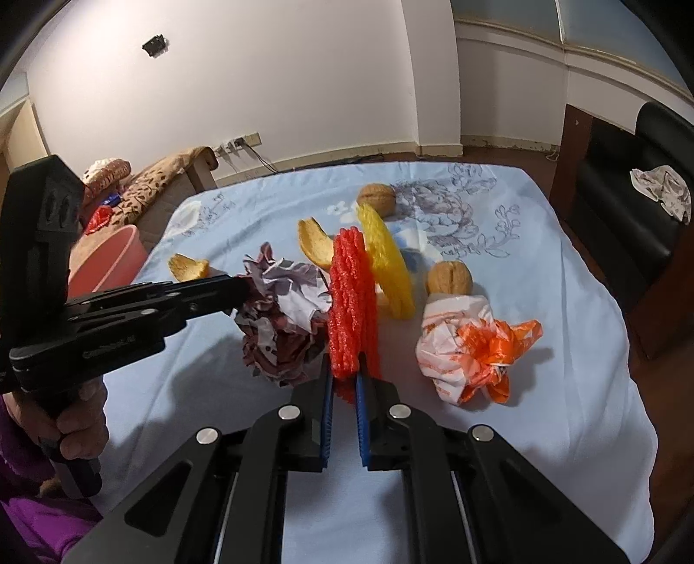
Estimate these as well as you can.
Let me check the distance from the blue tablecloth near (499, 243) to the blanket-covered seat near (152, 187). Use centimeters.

88.3 cm

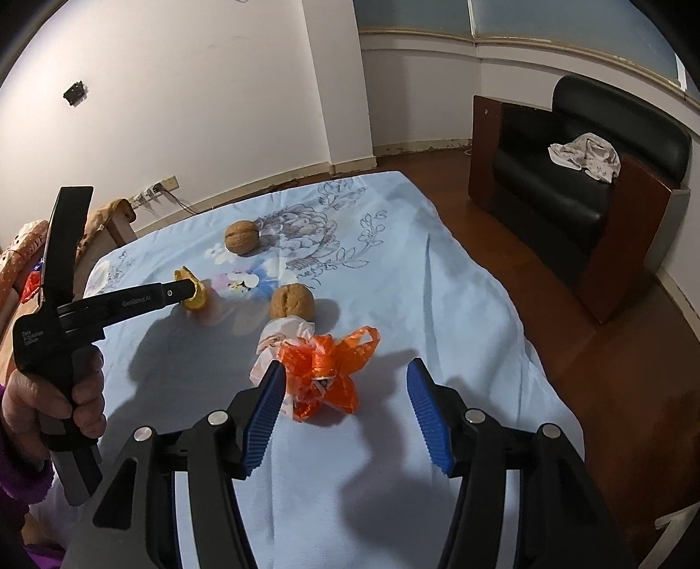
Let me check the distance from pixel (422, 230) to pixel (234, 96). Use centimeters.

159.1 cm

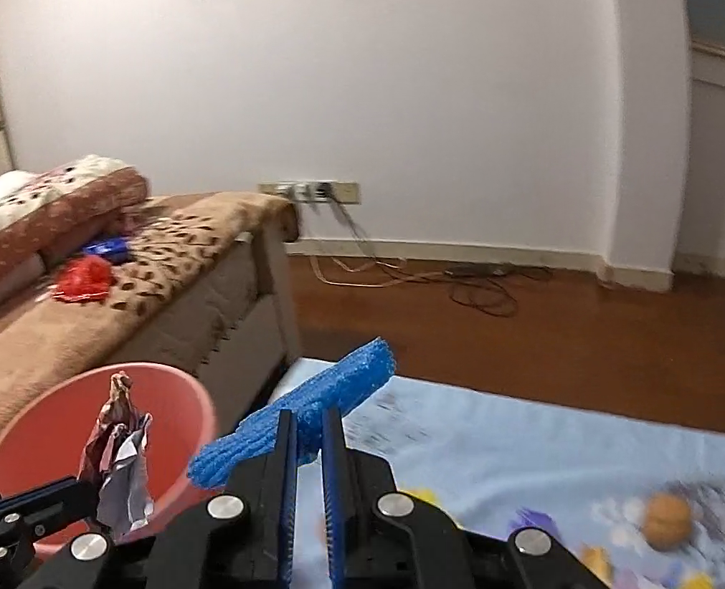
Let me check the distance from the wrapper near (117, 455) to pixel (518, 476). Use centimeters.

26.7 cm

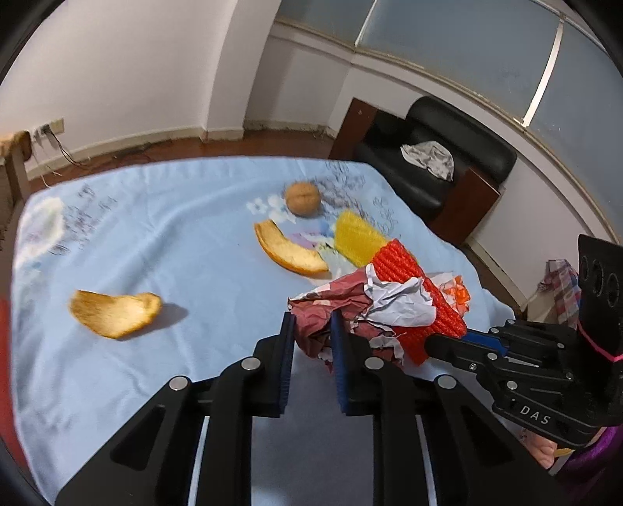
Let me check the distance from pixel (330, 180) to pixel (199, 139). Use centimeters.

149.0 cm

